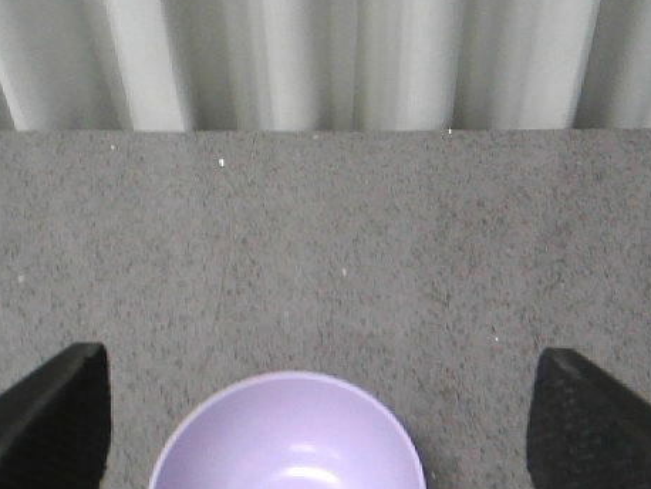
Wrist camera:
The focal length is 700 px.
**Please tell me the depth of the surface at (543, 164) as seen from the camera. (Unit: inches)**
The surface at (543, 164) sits about 25.1 in away.

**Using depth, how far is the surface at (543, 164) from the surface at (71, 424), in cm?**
It's about 59.8 cm.

